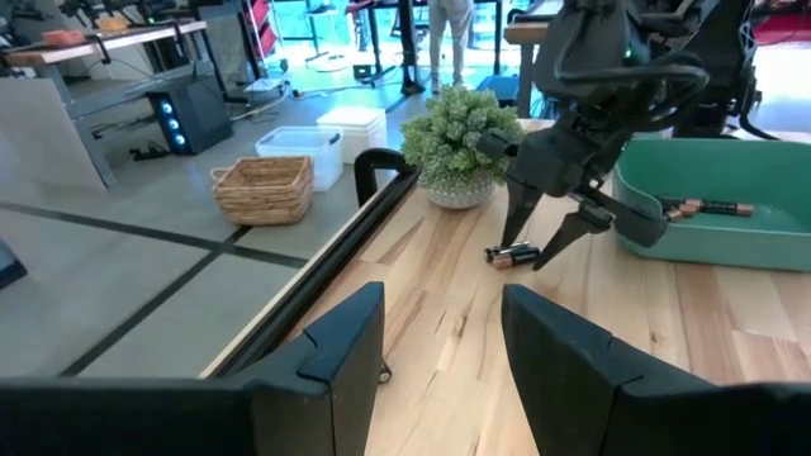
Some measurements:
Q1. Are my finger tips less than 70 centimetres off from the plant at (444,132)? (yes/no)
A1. yes

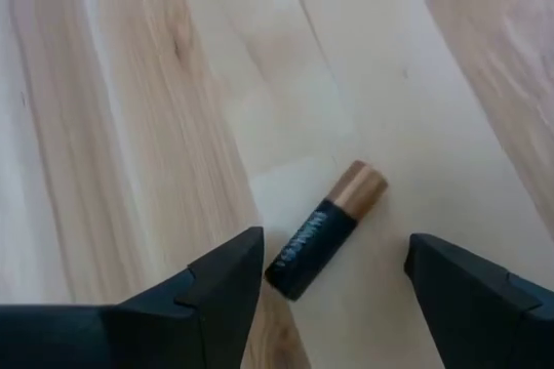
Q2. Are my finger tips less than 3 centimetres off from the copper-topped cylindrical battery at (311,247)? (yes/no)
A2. yes

